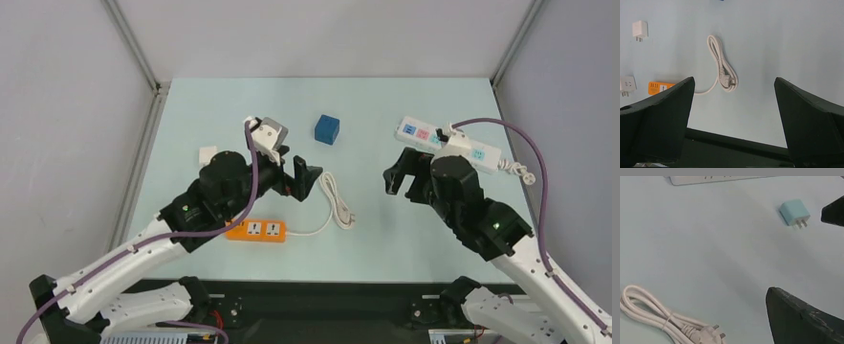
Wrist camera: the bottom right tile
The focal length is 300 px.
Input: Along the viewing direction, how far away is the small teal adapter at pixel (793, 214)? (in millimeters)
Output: 617
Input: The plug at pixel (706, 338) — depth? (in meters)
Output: 0.42
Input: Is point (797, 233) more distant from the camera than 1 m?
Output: No
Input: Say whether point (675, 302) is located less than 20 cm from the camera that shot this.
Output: No
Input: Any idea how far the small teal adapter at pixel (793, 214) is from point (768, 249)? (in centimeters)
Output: 10
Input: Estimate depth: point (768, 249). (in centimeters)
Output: 58
